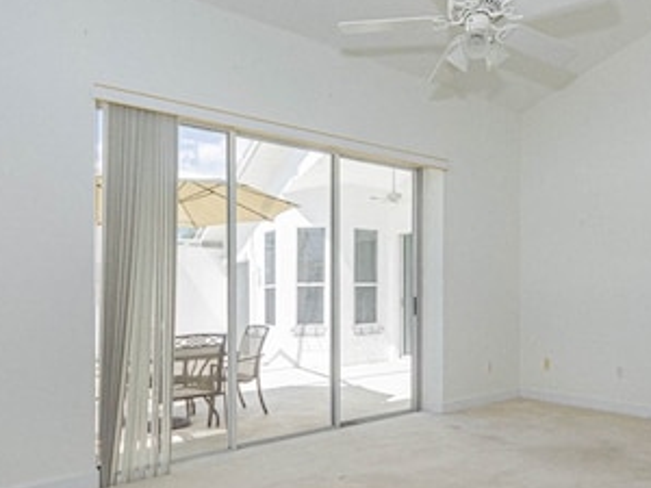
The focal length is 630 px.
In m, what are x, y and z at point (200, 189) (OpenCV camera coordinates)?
(-0.82, -0.36, 4.57)

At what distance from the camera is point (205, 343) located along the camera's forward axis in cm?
464

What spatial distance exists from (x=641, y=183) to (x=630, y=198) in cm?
16

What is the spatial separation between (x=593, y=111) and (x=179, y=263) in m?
3.88

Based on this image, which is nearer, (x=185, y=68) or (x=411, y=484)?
(x=411, y=484)

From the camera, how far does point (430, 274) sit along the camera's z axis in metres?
5.69

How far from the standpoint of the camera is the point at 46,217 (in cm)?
377

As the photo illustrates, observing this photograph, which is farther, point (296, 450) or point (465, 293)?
point (465, 293)

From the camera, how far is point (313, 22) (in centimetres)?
464

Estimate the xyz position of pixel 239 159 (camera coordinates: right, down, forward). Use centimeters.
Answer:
(-57, -60, 470)

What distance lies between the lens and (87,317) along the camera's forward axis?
3848 mm

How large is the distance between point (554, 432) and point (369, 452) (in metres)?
1.51

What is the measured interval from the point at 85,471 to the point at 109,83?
224 cm

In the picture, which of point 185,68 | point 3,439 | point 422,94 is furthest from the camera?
point 422,94

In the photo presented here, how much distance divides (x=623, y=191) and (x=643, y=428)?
6.82 ft

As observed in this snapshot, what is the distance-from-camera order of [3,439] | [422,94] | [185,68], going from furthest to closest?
[422,94]
[185,68]
[3,439]

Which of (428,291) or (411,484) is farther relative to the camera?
(428,291)

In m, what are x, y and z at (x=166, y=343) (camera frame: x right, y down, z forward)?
(-0.95, 0.63, 4.10)

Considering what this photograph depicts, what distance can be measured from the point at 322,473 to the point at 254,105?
2520 mm

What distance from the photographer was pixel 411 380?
574 cm

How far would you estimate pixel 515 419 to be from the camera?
16.8ft

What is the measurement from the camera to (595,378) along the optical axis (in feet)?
17.7

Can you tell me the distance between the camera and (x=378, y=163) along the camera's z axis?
5.56 meters
